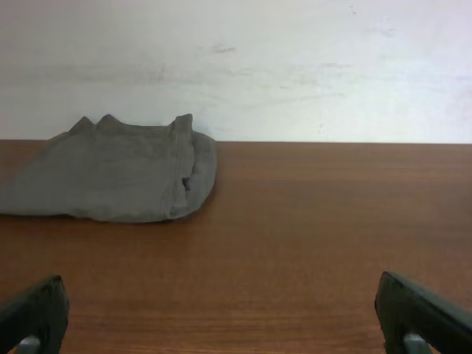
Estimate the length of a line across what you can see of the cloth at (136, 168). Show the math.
True span ≈ 29.8 cm
Edges: (22, 168), (215, 168)
Span in the image = 215 − 22 = 193 px
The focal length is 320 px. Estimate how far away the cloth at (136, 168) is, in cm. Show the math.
Distance = focal length × true span / span in the image = 320 × 29.8 / 193 = 49.4 cm
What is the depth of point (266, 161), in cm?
55.0
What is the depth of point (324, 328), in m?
0.274
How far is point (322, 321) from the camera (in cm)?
28.0
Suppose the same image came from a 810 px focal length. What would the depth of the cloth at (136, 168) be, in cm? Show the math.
Distance = focal length × true span / span in the image = 810 × 29.8 / 193 = 125.1 cm
